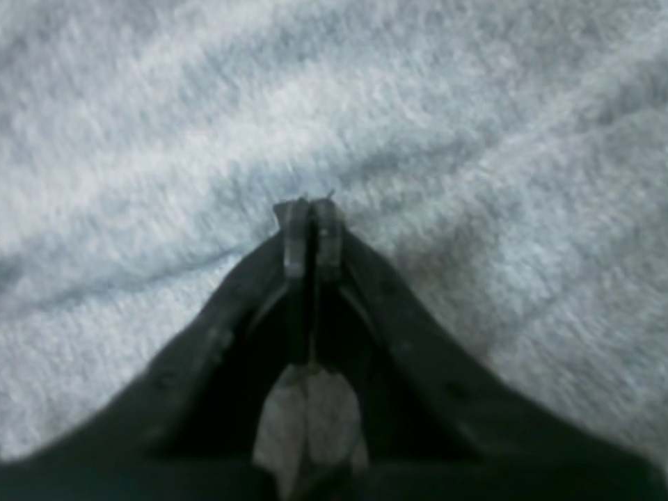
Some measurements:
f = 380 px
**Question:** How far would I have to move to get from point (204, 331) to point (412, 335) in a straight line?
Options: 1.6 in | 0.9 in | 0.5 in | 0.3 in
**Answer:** 1.6 in

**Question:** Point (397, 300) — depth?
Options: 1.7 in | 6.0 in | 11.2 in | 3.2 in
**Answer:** 3.2 in

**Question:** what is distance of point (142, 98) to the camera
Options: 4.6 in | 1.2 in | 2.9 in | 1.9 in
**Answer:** 4.6 in

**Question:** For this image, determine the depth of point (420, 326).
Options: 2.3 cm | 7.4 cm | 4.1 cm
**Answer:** 7.4 cm

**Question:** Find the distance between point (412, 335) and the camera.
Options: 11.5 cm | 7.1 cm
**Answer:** 7.1 cm

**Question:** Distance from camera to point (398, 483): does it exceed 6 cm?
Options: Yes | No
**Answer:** No

